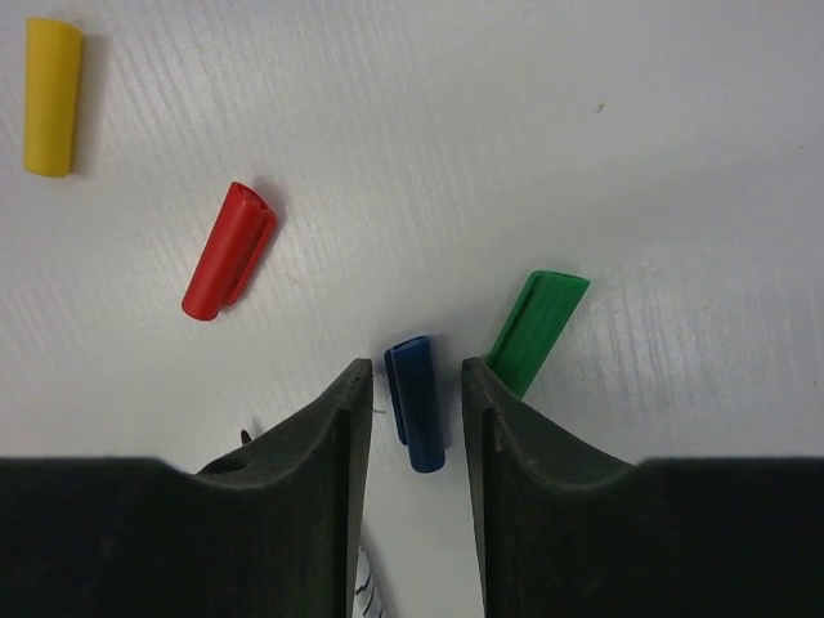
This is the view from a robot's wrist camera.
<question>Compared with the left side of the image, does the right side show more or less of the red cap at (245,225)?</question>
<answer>less</answer>
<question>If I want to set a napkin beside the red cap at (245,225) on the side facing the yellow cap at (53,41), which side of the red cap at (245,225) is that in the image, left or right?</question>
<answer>left</answer>
